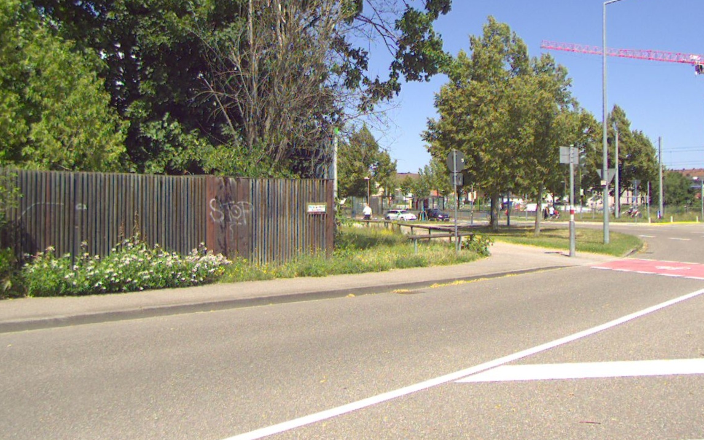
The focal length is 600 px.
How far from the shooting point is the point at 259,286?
34.9 ft

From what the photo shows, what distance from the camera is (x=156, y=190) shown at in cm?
1150

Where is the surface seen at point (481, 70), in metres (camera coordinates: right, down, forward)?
(8.13, -9.12, 39.04)

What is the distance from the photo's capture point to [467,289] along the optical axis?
37.3 feet

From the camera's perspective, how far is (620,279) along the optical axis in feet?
42.0

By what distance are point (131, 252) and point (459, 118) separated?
31275 millimetres

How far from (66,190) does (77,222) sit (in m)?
0.59

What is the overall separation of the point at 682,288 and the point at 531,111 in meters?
20.7

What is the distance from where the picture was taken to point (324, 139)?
46.8 feet

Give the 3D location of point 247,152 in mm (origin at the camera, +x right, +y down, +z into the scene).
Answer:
(-2429, -1501, 13807)

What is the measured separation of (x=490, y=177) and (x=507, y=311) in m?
28.8

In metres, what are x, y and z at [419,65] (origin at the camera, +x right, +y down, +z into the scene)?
(2.26, -5.02, 20.58)

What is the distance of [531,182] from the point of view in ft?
124

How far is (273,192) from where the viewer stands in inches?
521

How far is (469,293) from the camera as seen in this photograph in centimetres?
1085

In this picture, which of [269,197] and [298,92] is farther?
[298,92]

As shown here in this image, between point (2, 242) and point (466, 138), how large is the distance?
106ft

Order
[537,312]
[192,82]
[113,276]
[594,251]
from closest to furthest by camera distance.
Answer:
[537,312] < [113,276] < [192,82] < [594,251]

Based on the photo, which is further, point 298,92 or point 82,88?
point 298,92

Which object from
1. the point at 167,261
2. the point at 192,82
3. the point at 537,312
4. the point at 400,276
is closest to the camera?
the point at 537,312

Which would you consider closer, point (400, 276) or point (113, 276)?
point (113, 276)

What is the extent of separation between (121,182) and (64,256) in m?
1.93

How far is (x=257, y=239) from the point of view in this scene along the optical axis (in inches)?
512
